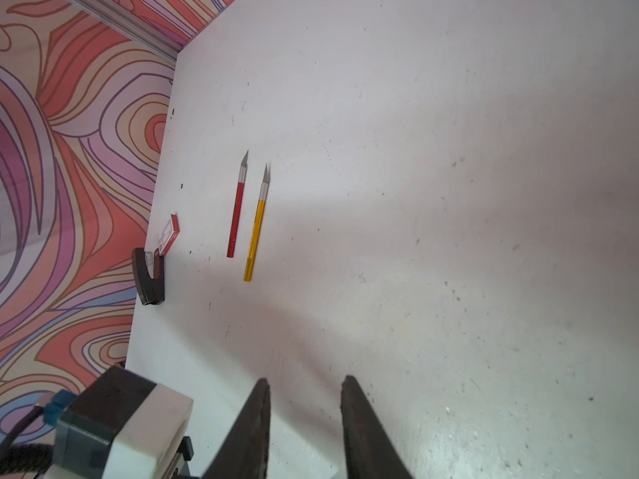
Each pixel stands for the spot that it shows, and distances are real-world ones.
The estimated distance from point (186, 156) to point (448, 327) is five hundred eight millimetres.
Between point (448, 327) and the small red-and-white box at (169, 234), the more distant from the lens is the small red-and-white box at (169, 234).
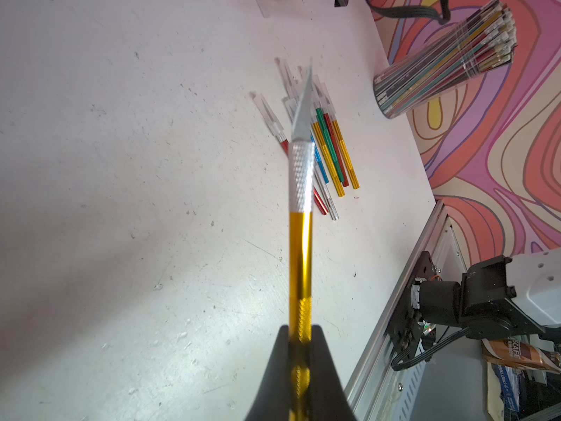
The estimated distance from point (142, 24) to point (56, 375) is two hundred eighteen millimetres.
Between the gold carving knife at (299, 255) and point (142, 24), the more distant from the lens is point (142, 24).
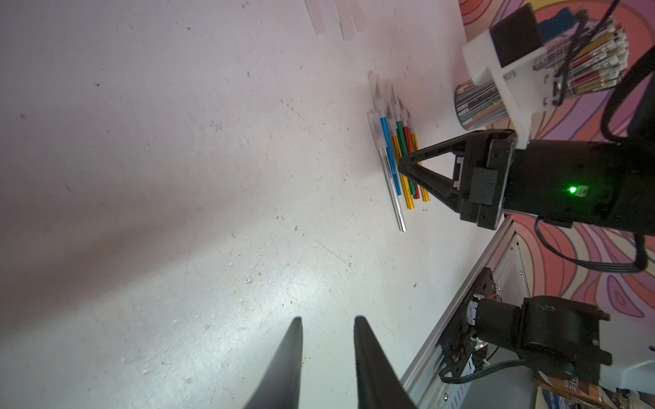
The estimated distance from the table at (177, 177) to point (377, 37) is two hundred eighty-three millimetres.
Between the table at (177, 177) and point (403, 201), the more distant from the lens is point (403, 201).
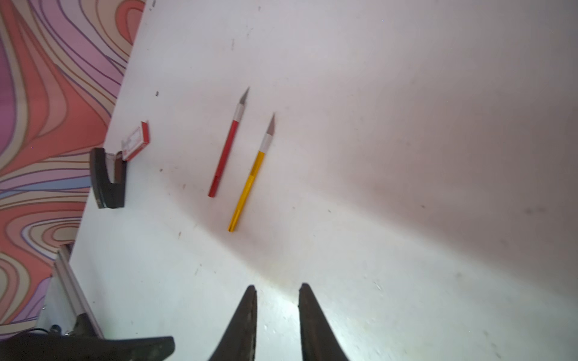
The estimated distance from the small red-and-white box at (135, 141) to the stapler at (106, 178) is seventy-six millimetres.
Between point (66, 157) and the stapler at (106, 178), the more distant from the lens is point (66, 157).
